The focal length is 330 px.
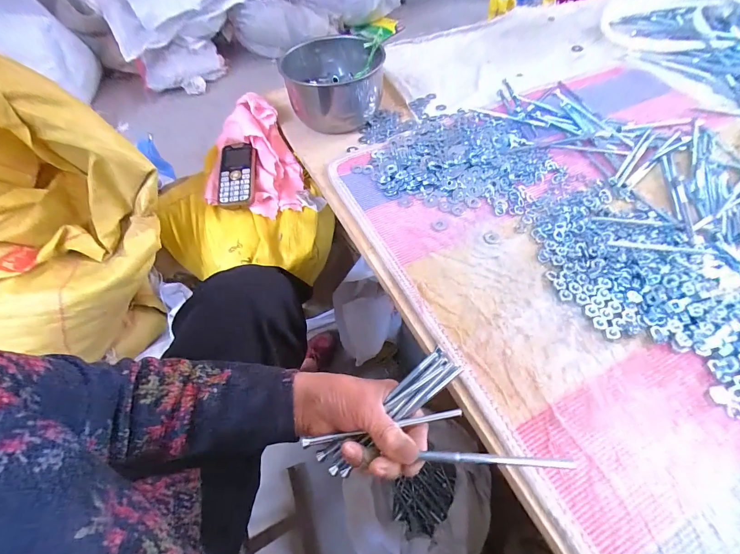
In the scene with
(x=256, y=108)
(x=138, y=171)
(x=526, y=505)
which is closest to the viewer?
(x=526, y=505)

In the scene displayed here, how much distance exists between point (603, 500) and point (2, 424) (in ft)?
1.38

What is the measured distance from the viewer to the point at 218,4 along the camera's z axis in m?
1.42

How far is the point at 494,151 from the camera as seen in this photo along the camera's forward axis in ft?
1.66

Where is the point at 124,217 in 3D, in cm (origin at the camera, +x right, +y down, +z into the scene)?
(-36.2, -8.8, 49.3)

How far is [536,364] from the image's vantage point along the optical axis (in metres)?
0.33

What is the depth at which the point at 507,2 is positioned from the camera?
3.990 feet

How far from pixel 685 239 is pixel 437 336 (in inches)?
12.62

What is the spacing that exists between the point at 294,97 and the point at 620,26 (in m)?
0.83

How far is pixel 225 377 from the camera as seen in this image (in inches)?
13.18

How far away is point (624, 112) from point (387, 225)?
48.2cm

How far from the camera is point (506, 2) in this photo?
1.21 m

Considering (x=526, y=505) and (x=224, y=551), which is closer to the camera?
(x=526, y=505)

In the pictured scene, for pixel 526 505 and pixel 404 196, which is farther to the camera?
pixel 404 196

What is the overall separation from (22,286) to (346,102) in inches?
21.71

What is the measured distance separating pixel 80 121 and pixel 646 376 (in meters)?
0.67

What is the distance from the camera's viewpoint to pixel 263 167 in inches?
22.09

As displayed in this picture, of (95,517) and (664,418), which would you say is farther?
(664,418)

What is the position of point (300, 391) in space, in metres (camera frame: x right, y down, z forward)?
(-0.066, 0.109, 0.318)

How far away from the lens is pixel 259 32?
1.37m

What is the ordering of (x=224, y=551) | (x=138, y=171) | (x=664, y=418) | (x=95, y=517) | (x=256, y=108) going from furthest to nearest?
(x=256, y=108)
(x=138, y=171)
(x=224, y=551)
(x=664, y=418)
(x=95, y=517)

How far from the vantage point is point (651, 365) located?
1.064ft

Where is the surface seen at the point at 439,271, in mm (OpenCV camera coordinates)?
(82, -7, 395)
